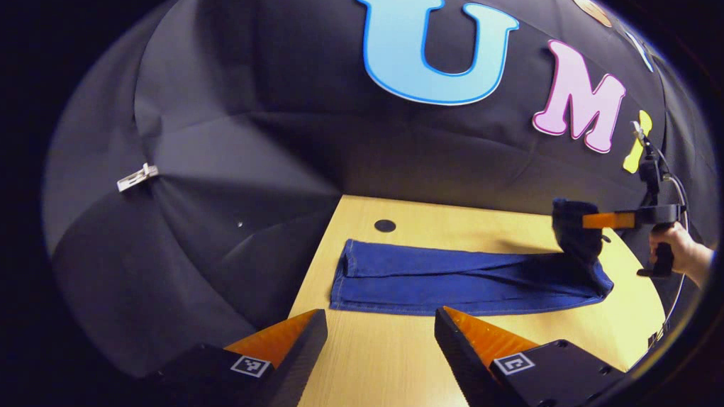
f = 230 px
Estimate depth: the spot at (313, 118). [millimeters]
458 mm
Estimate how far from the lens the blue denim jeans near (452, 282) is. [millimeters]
387 mm
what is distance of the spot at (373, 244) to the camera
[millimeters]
504 mm
